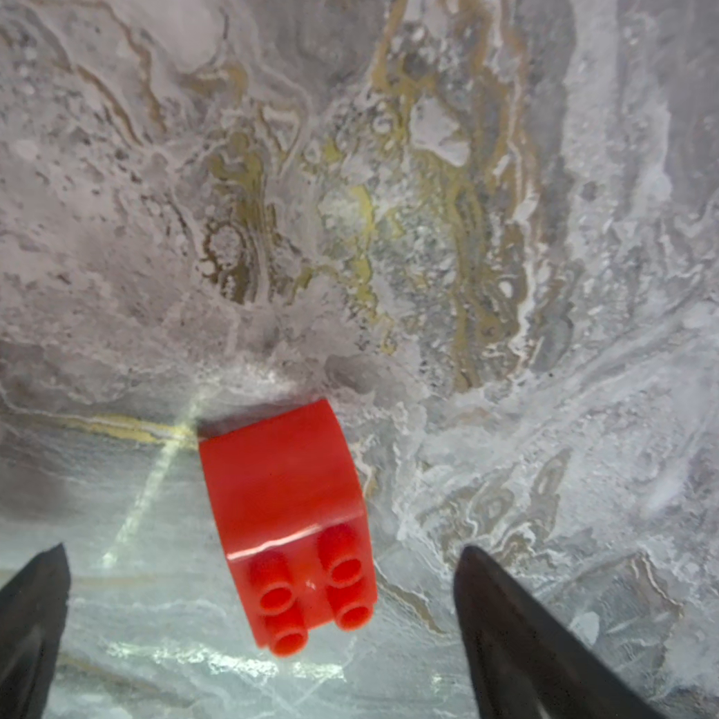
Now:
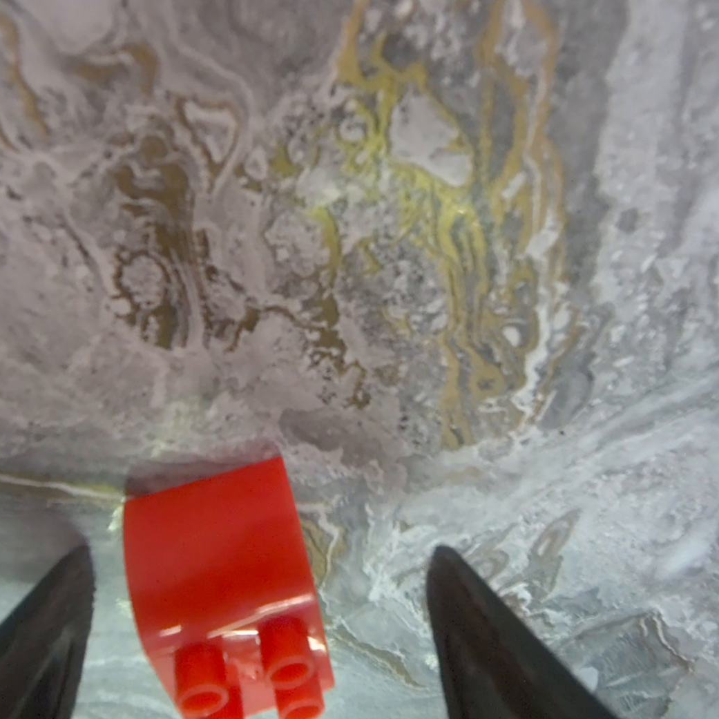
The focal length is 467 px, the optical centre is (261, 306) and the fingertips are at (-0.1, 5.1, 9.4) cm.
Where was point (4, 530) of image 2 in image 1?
[99, 471]
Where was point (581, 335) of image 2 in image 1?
[560, 287]
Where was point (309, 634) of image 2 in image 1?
[359, 543]
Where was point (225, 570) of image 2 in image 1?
[287, 502]
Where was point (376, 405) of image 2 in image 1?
[401, 351]
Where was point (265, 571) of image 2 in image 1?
[320, 501]
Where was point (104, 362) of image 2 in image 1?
[191, 316]
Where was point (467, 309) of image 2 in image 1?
[470, 266]
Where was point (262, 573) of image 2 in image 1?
[318, 503]
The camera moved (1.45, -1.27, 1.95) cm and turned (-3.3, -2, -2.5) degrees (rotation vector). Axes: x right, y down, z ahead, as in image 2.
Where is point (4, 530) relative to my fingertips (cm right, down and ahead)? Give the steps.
Match in image 1: (99, 471)
Lens distortion: small
Corrected for the turn = (99, 471) rotated by (3.3, 2, 2.5) degrees = (114, 433)
Shift in x = 114 - 4 = 110 px
Pixels from centre = 114 - 261 = -147 px
Depth = (focal length * move right - pixels from centre * move ahead) / shift = (467 * 1.45 - (-147) * 1.95) / 110 = (677.15 - (-286.65)) / 110 = 963.8 / 110 = 8.8 cm
Right of the camera ~ -4.8 cm
Down from the camera ~ 3.9 cm
Offset = (right, down, depth) - fingertips = (-4.8, 3.9, 8.8) - (-0.1, 5.1, 9.4) = (-4.7, -1.2, -0.6) cm
If I closed now, would that point be between the fingertips? maybe
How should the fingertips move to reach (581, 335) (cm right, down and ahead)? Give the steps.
Match in image 1: (560, 287)
Lens distortion: small
Corrected for the turn = (560, 287) rotated by (3.3, 2, 2.5) degrees = (586, 273)
Shift in y = 273 - 335 = -62 px
Pixels from centre = 273 - 306 = -33 px
Depth = (focal length * move down - pixels from centre * move ahead) / shift = (467 * (-1.27) - (-33) * 1.95) / (-62) = (-593.09 - (-64.35)) / (-62) = -528.74 / (-62) = 8.5 cm
Right of the camera = (x - centre x) * depth / focal length = (581 - 261) * 8.5 / 467 = 5.8 cm
Down from the camera = (y - centre y) * depth / focal length = (335 - 306) * 8.5 / 467 = 0.5 cm
Offset = (right, down, depth) - fingertips = (5.8, 0.5, 8.5) - (-0.1, 5.1, 9.4) = (5.9, -4.6, -0.9) cm
If I closed now, would that point be between the fingertips? no
